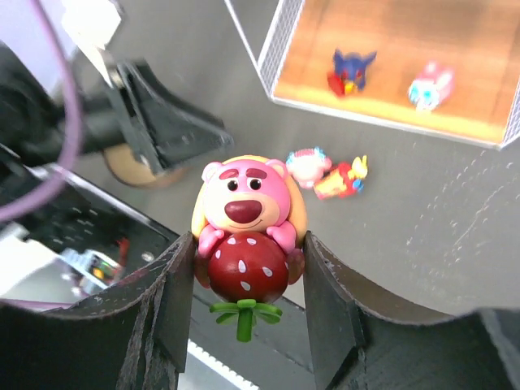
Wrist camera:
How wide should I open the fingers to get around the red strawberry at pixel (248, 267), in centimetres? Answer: 3.0 cm.
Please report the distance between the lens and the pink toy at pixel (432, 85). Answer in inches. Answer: 13.5 in.
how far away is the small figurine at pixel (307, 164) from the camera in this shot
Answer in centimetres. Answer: 38.3 cm.
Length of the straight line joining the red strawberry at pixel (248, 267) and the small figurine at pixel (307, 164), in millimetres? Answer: 284 mm.
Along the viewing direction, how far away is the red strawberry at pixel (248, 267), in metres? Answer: 0.113 m.
